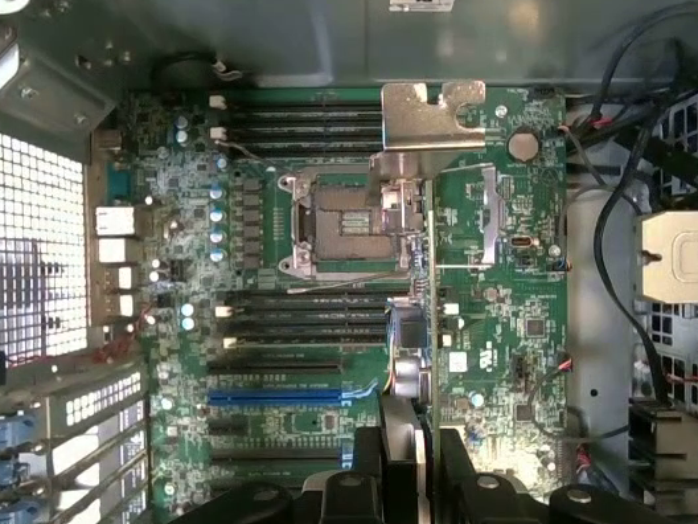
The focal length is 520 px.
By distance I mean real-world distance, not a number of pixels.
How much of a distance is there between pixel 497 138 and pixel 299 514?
0.986 feet

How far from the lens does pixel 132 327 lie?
34.4 cm

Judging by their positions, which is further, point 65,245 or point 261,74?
point 261,74

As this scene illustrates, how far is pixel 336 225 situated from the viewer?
348 mm

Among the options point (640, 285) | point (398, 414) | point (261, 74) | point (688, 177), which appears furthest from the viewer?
point (261, 74)

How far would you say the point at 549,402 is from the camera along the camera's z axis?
1.123ft

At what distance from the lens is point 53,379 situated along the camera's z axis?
10.78 inches

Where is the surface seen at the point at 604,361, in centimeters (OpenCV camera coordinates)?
(18.0, 7.0, 35.5)

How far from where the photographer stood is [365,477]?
108 millimetres

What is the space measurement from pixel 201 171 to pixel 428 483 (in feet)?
0.93

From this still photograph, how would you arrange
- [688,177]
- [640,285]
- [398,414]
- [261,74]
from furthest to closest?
[261,74]
[688,177]
[640,285]
[398,414]

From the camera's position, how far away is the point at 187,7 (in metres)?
0.24

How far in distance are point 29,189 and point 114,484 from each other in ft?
0.57

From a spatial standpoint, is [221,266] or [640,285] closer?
[640,285]

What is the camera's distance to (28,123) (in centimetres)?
25.8

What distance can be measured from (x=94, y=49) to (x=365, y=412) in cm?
26.5

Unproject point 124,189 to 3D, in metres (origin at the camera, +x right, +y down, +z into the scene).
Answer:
(-0.148, -0.048, 0.351)

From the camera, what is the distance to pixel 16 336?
0.813 ft

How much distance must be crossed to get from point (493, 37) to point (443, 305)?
0.16 metres

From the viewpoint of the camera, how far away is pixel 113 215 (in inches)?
12.86

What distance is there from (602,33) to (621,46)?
0.01 metres

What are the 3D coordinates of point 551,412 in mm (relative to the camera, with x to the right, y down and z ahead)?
(137, 102, 342)

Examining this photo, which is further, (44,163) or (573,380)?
(573,380)
